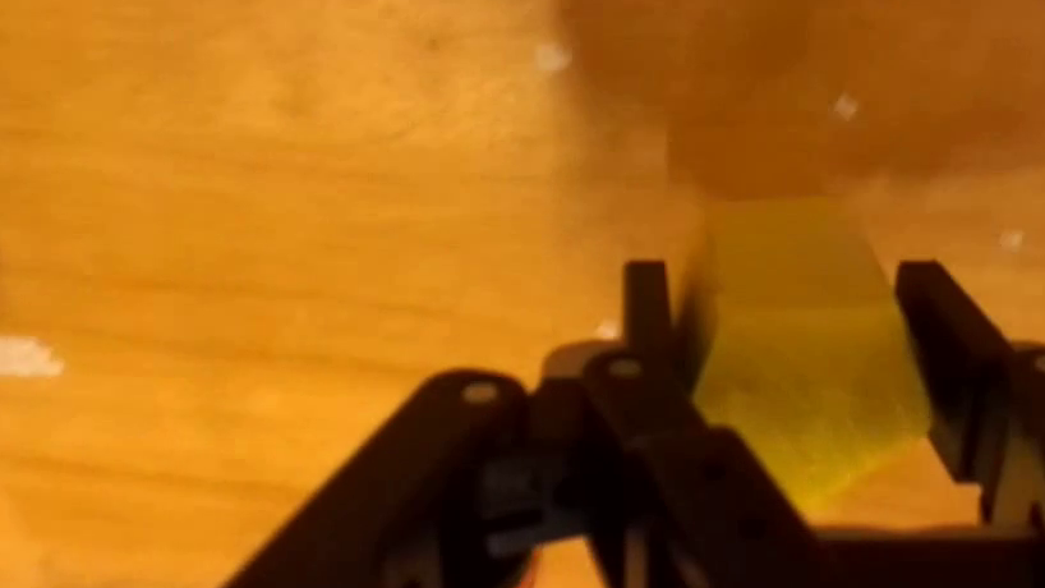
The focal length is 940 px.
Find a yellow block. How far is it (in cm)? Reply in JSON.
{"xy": [808, 382], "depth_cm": 13.9}
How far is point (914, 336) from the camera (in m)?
0.15
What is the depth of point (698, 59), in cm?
19.4
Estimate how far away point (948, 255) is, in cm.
21.3
